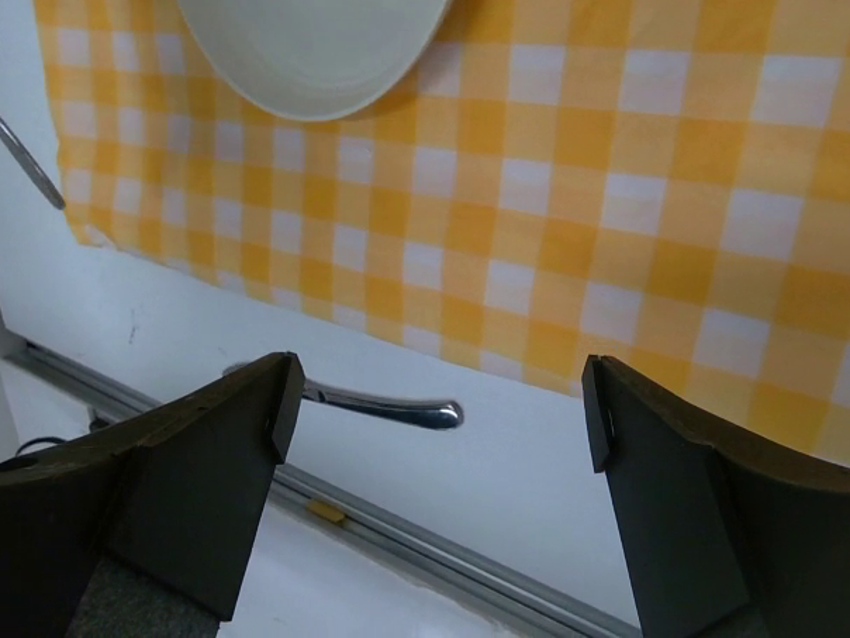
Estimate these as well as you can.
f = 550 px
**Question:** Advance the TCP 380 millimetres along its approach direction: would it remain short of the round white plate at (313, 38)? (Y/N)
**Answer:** N

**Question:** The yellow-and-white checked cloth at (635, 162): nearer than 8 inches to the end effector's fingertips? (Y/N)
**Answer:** Y

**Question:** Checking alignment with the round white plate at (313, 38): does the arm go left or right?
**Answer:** To reach the round white plate at (313, 38), the hand has to go left.

